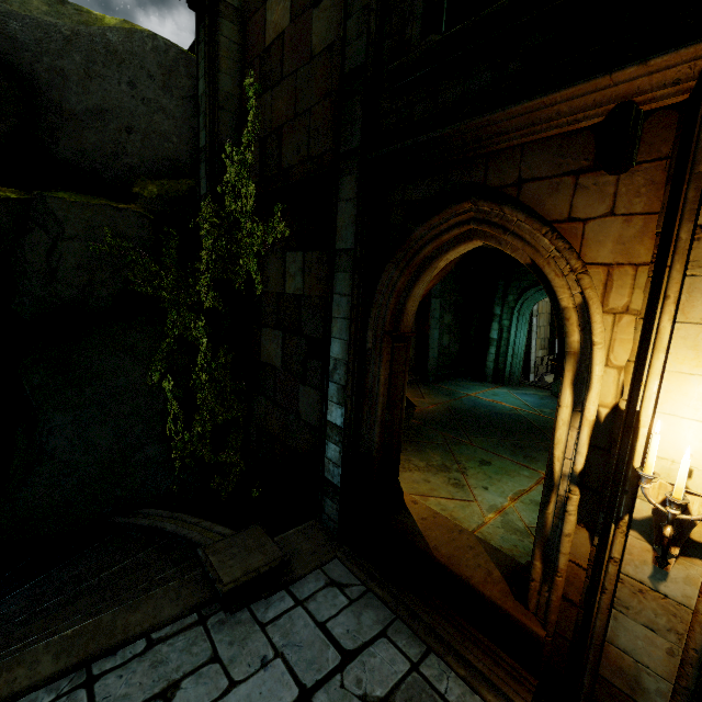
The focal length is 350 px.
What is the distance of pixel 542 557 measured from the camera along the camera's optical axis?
11.1 feet

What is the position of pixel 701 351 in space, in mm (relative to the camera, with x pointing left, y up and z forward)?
(-2321, -4, 2324)

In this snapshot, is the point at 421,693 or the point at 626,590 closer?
the point at 626,590

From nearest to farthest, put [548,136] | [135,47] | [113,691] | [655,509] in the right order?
1. [655,509]
2. [548,136]
3. [113,691]
4. [135,47]

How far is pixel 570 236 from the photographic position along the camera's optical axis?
3.01 m

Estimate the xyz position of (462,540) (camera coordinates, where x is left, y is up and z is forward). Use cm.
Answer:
(-142, -241, 447)

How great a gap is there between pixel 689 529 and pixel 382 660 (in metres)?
3.21

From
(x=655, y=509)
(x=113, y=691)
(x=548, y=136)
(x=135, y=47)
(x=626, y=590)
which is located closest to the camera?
(x=655, y=509)

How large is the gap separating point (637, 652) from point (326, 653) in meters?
2.89

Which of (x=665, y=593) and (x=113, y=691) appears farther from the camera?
(x=113, y=691)

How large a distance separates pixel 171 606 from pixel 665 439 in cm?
531

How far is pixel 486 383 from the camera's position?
1528 cm

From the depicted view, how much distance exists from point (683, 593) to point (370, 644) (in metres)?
3.04

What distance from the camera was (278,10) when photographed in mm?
6195

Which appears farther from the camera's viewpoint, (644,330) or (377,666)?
(377,666)

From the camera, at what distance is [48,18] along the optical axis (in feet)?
25.6

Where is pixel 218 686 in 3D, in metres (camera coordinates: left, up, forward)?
(1.30, -3.30, 3.45)

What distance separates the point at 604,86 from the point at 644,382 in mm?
2235

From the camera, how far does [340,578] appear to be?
483 cm

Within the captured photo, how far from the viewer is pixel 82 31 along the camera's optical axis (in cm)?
805

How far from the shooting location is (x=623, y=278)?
2746 mm

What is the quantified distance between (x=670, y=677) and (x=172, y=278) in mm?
9801

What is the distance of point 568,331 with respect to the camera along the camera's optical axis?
306 cm
